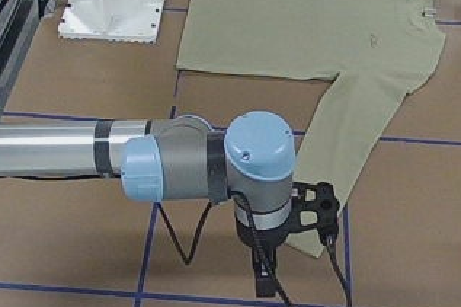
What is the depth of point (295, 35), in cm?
142.4
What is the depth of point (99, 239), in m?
1.088
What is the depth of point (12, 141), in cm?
71.6
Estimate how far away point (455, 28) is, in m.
1.445
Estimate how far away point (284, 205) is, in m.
0.646
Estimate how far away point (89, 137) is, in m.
0.716
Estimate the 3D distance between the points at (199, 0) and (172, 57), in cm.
22.2
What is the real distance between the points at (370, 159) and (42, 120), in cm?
76.3
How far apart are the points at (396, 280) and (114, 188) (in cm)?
60.8
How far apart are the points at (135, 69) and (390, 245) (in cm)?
74.2
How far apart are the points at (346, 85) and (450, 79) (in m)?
0.265
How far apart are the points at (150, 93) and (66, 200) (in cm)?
33.4
